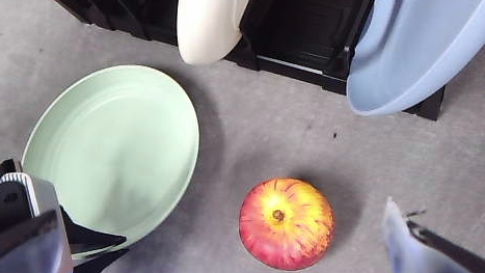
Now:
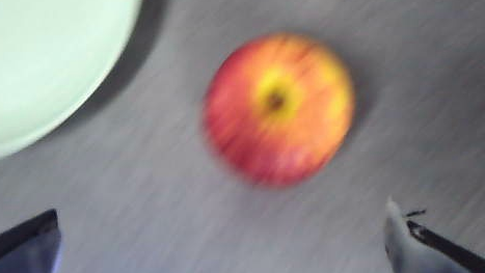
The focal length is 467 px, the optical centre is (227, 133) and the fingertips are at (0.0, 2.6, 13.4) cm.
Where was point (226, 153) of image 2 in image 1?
[253, 250]
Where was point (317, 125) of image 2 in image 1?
[304, 226]
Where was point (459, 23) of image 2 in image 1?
[412, 144]
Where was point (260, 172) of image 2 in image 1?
[275, 260]
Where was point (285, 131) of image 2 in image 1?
[286, 232]
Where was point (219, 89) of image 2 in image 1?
[244, 212]
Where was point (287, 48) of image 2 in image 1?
[279, 183]
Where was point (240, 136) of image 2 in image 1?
[259, 239]
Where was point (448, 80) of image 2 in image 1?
[412, 184]
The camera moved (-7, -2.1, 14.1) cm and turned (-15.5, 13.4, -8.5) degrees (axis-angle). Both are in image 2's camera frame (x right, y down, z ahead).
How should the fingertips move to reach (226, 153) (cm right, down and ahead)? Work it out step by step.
Match in image 1: (253, 250)
Lens distortion: small
Without the rotation = (253, 250) rotated by (15.5, -13.4, 8.5) degrees = (135, 116)
Disparity in x = 135 - 226 = -91 px
Pixels from centre = 135 - 227 = -92 px
Depth = (focal length · move right - pixels from centre · move ahead) / disparity = (467 · (-7) - (-92) · 14.1) / (-91) = (-3269 - (-1297.2)) / (-91) = -1971.8 / (-91) = 21.7 cm
Right of the camera = (x - centre x) · depth / focal length = (226 - 227) · 21.7 / 467 = 0.0 cm
Down from the camera = (y - centre y) · depth / focal length = (153 - 133) · 21.7 / 467 = 0.9 cm
Offset = (right, down, depth) - fingertips = (0.0, 0.9, 21.7) - (0.0, 2.6, 13.4) = (0.0, -1.7, 8.3) cm
Would closing now pinch that exact spot? no
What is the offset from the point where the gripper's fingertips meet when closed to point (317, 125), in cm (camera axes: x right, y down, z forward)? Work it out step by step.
Match in image 1: (304, 226)
Lens distortion: small
Without the rotation = (304, 226) rotated by (15.5, -13.4, 8.5) degrees = (189, 100)
Disparity in x = 189 - 317 = -128 px
Pixels from centre = 189 - 227 = -38 px
Depth = (focal length · move right - pixels from centre · move ahead) / disparity = (467 · (-7) - (-38) · 14.1) / (-128) = (-3269 - (-535.8)) / (-128) = -2733.2 / (-128) = 21.4 cm
Right of the camera = (x - centre x) · depth / focal length = (317 - 227) · 21.4 / 467 = 4.1 cm
Down from the camera = (y - centre y) · depth / focal length = (125 - 133) · 21.4 / 467 = -0.4 cm
Offset = (right, down, depth) - fingertips = (4.1, -0.4, 21.4) - (0.0, 2.6, 13.4) = (4.1, -3.0, 8.0) cm
Would closing now pinch that exact spot? no
